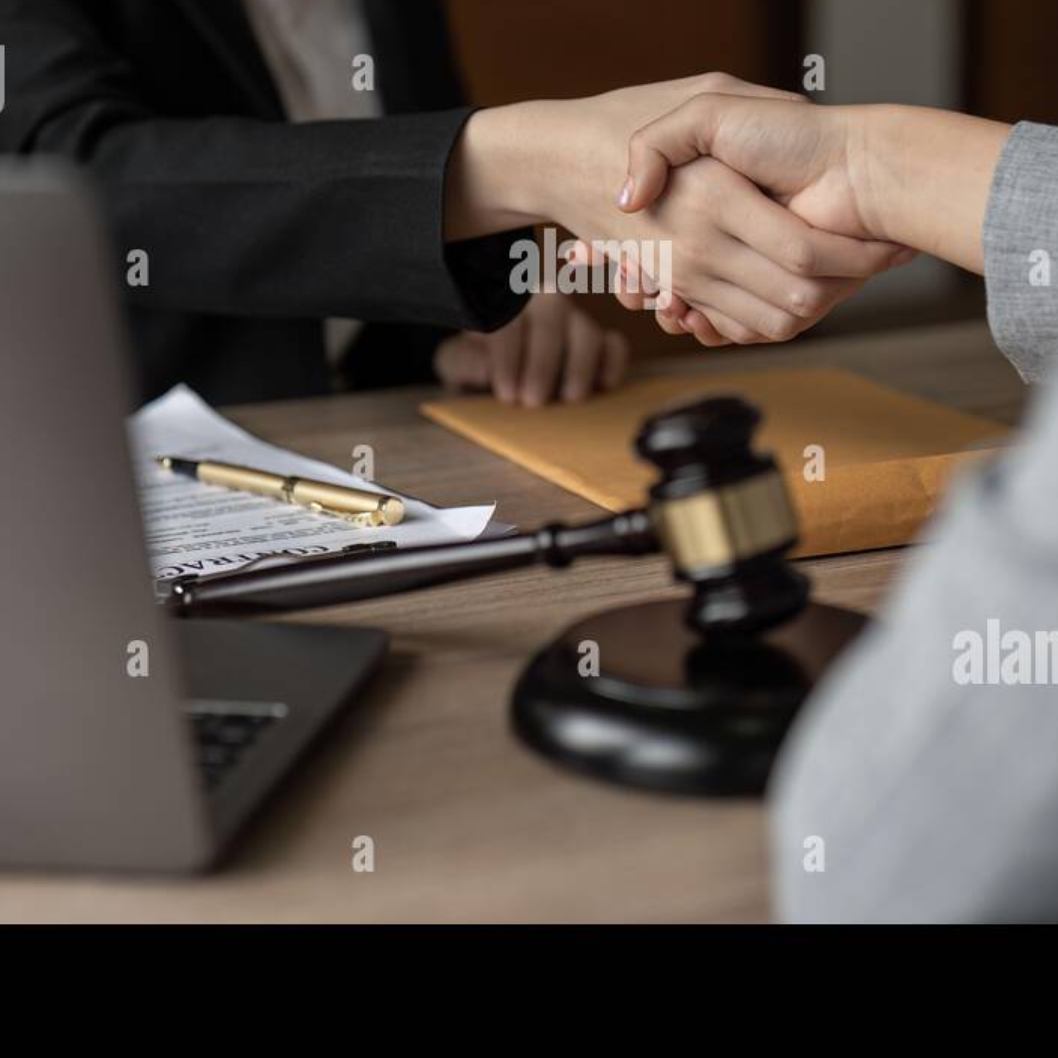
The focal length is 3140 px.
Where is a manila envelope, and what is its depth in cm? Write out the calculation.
Position in the image: (797, 415)
Edges: (421, 409), (995, 445)
Span in pixels = √((995 - 421)² + (445 - 409)²) = 575 px
True span ≈ 29.9 cm
Depth = focal length × true span / span in pixels = 3140 × 29.9 / 575 = 163.3 cm
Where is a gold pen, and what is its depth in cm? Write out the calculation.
Position in the image: (292, 490)
Edges: (158, 460), (403, 513)
Span in pixels = √((403 - 158)² + (513 - 460)²) = 251 px
True span ≈ 12.1 cm
Depth = focal length × true span / span in pixels = 3140 × 12.1 / 251 = 151.4 cm
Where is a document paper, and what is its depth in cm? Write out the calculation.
Position in the image: (256, 519)
Edges: (139, 477), (478, 535)
Span in pixels = √((478 - 139)² + (535 - 477)²) = 344 px
True span ≈ 16.4 cm
Depth = focal length × true span / span in pixels = 3140 × 16.4 / 344 = 149.7 cm
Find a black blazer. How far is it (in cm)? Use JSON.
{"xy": [182, 75], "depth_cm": 212.0}
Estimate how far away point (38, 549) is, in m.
1.069
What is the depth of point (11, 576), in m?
1.074
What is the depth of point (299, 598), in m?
1.354
